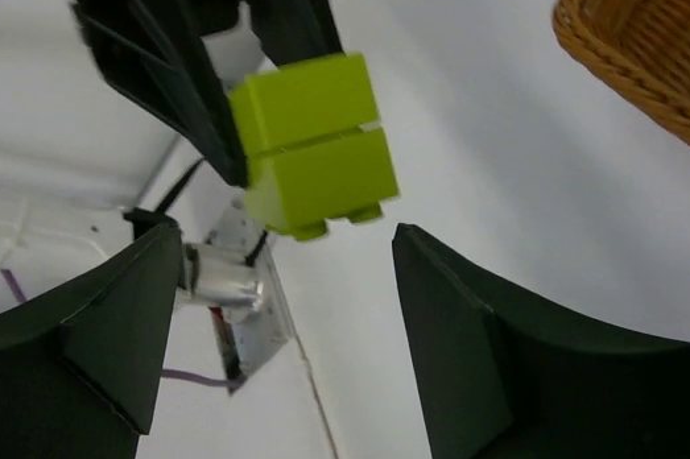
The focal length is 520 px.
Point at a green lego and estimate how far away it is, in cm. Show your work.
Location: (319, 168)
Opposite edges: (289, 66), (327, 219)
Size in pixels = √((327 - 289)² + (219 - 66)²) = 158 px
True size ≈ 3.9 cm
Distance from the camera = focal length × true size / size in pixels = 520 × 3.9 / 158 = 12.8 cm
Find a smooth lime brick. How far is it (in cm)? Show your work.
Location: (310, 100)
Opposite edges: (293, 65), (313, 140)
Size in pixels = √((313 - 293)² + (140 - 65)²) = 78 px
True size ≈ 1.9 cm
Distance from the camera = focal length × true size / size in pixels = 520 × 1.9 / 78 = 12.7 cm
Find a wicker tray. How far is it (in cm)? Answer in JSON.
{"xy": [631, 15], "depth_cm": 32.0}
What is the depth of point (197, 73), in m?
0.147
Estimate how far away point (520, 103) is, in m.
0.379
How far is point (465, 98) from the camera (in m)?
0.420
